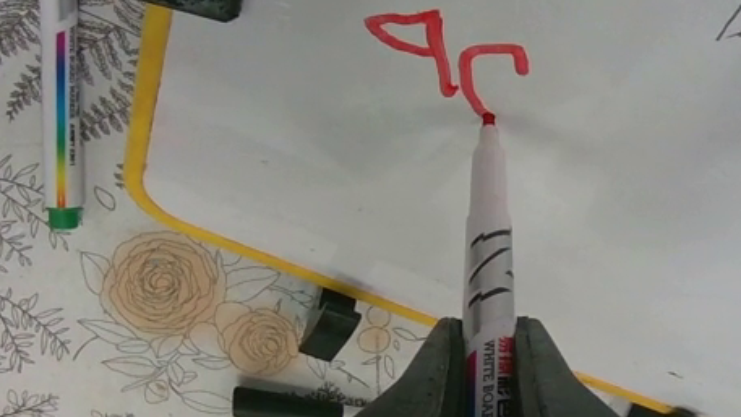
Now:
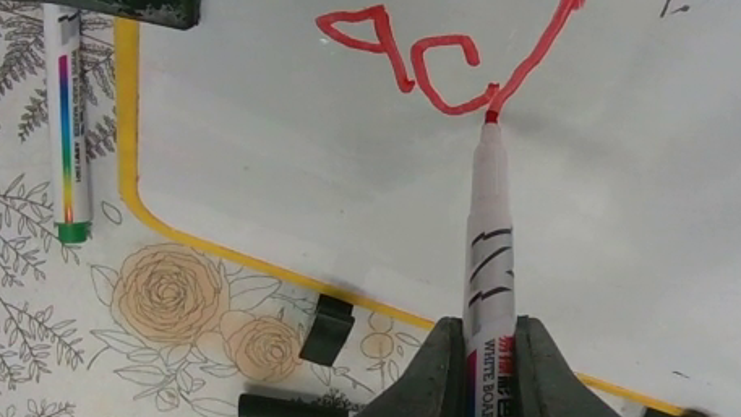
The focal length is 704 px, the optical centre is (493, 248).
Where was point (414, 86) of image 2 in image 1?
[456, 91]
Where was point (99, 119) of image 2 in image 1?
[95, 100]
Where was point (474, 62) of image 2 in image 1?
[523, 72]
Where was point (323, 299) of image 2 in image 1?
[326, 293]
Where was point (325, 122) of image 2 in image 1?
[357, 121]
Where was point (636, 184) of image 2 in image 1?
[664, 196]
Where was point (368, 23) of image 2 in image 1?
[420, 27]
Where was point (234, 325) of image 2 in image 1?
[229, 317]
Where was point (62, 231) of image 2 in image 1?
[52, 216]
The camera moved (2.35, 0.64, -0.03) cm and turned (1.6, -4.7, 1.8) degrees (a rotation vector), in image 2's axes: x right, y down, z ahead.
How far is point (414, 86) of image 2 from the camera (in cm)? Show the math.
Same point in image 1: (456, 91)
Lens distortion: small
With the camera's turn undone = (456, 91) rotated by (-1.6, 4.7, -1.8) degrees = (509, 112)
Shift in x = 509 - 414 = 95 px
Pixels from centre = 509 - 493 = 16 px
Depth = (focal length × move right - pixels from centre × move ahead) / shift = (704 × 2.35 - 16 × (-0.03)) / 95 = (1654.4 - (-0.48)) / 95 = 1654.88 / 95 = 17.4 cm
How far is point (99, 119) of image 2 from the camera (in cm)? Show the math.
Same point in image 1: (95, 100)
Lens distortion: small
With the camera's turn undone = (95, 100) rotated by (-1.6, 4.7, -1.8) degrees = (166, 137)
Shift in x = 166 - 99 = 67 px
Pixels from centre = 166 - 493 = -327 px
Depth = (focal length × move right - pixels from centre × move ahead) / shift = (704 × 2.35 - (-327) × (-0.03)) / 67 = (1654.4 - 9.81) / 67 = 1644.59 / 67 = 24.5 cm
